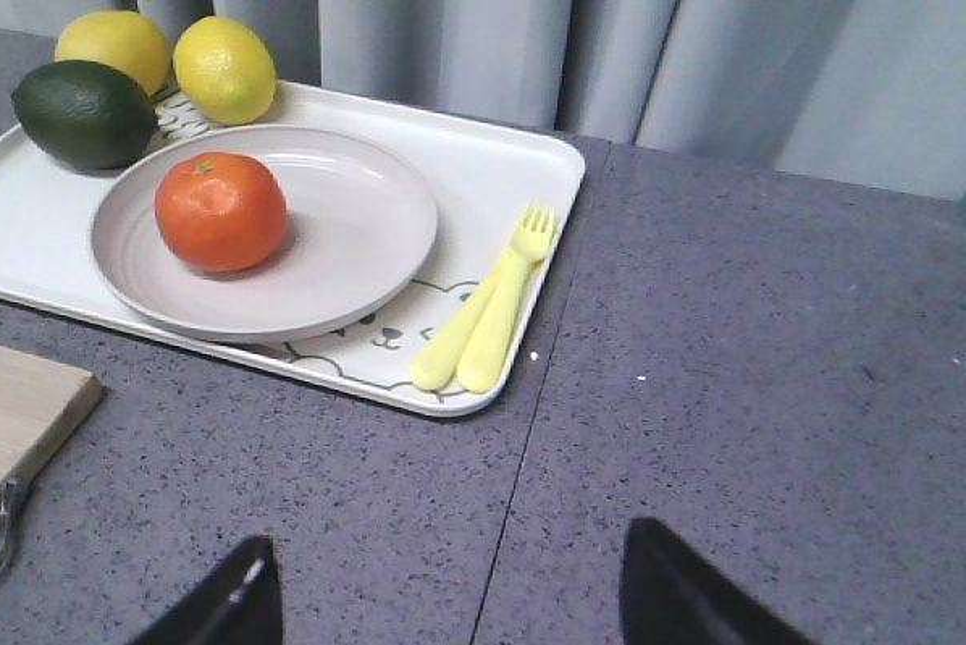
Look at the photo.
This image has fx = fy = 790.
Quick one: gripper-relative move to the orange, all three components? 12.4cm to the left, 0.2cm up and 32.8cm forward
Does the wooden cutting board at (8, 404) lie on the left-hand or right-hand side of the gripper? left
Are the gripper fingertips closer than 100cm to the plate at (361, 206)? yep
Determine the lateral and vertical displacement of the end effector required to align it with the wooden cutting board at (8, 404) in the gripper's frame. 21.0cm to the left and 7.7cm down
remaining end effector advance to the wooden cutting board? 24.8cm
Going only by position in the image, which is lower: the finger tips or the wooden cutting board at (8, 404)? the finger tips
